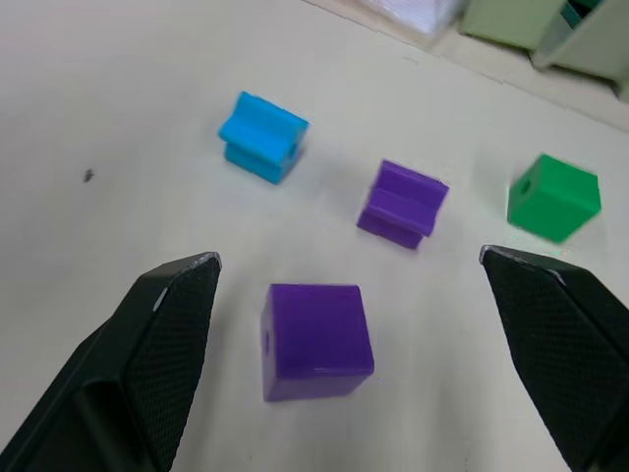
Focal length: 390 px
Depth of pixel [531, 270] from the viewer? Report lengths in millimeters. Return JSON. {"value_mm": 81}
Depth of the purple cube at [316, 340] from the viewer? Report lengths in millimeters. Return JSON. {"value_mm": 108}
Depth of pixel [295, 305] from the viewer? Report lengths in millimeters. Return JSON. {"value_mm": 114}
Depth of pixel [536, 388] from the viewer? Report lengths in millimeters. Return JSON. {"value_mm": 80}
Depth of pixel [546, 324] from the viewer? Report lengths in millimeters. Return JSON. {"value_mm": 75}
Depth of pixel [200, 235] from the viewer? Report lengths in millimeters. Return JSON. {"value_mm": 154}
